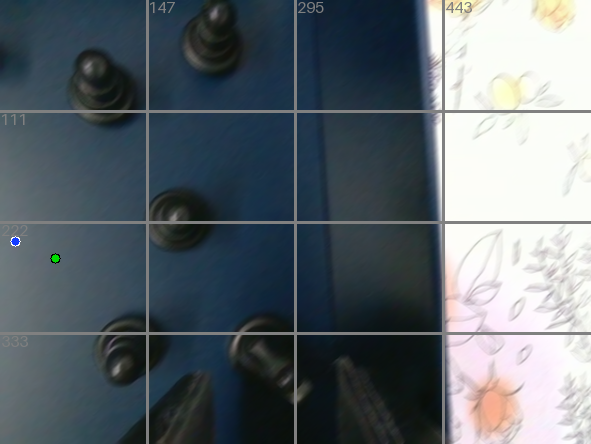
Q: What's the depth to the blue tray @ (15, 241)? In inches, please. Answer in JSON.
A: {"value_in": 4.3}
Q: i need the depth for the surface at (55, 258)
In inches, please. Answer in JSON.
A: {"value_in": 4.4}
